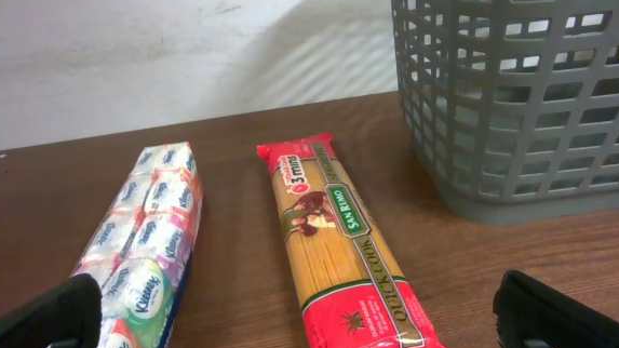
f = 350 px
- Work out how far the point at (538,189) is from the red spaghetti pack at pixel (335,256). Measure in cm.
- 18.8 cm
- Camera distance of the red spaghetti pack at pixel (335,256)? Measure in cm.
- 28.5 cm
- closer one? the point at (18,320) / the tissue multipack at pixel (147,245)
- The point at (18,320)
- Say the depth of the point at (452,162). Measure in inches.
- 12.4 in
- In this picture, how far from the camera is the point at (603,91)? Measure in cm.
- 24.2 cm
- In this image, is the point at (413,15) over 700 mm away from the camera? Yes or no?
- No
